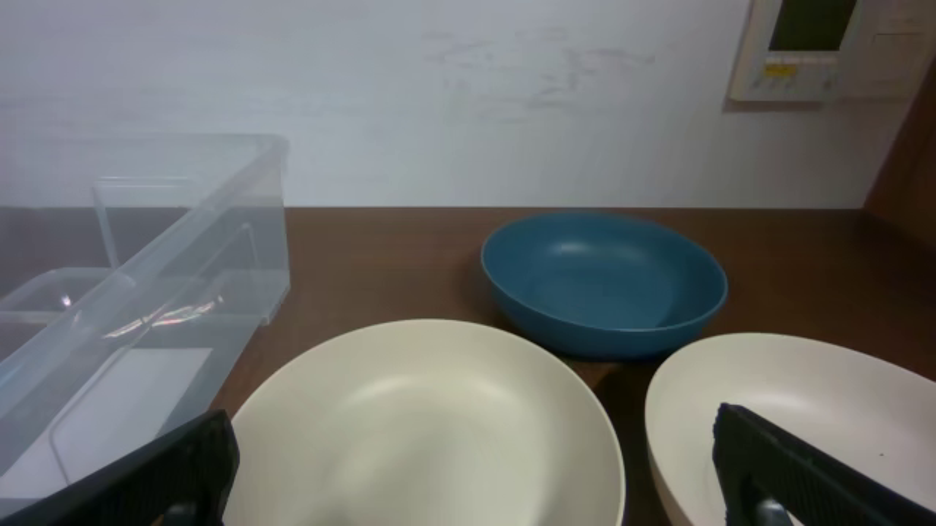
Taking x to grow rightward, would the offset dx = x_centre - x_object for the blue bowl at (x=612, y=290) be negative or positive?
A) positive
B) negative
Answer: B) negative
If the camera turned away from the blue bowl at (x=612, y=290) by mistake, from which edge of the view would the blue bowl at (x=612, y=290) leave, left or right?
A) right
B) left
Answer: A) right
